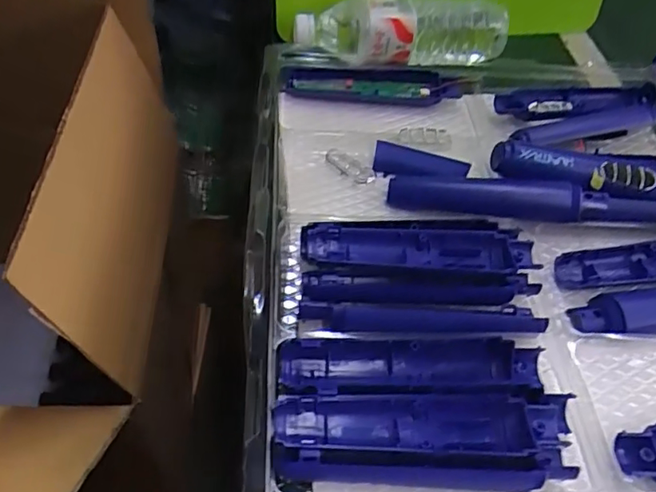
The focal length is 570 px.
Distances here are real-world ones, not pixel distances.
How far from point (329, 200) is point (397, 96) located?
152mm

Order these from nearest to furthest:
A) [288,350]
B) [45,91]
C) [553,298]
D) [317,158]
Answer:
[288,350] → [553,298] → [317,158] → [45,91]

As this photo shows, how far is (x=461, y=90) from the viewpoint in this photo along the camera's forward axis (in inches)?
21.57

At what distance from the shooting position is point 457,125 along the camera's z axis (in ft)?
1.725

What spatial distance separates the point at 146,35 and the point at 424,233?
1.315 ft

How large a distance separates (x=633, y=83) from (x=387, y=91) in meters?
0.249

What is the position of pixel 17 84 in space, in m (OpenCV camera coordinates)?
(-0.376, -0.196, 0.689)

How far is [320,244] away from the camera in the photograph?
409mm

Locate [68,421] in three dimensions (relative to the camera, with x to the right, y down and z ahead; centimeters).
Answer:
(-20.7, 14.0, 45.4)

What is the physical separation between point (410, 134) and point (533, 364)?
0.797 ft

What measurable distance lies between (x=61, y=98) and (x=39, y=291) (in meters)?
0.330

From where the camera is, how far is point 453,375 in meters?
0.371

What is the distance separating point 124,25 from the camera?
0.605 meters

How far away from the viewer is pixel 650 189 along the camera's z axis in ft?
1.487

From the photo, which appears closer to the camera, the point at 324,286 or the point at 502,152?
the point at 324,286

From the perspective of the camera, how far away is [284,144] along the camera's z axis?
1.605 feet

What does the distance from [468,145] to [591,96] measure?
0.142 metres

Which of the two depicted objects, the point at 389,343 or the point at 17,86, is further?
the point at 17,86

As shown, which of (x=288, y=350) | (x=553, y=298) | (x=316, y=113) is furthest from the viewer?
(x=316, y=113)

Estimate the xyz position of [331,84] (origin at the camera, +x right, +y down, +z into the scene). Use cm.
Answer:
(0.3, -16.0, 56.2)

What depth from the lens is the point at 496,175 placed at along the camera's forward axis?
461mm

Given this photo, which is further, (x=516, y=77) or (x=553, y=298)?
(x=516, y=77)

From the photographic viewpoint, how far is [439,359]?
14.61 inches
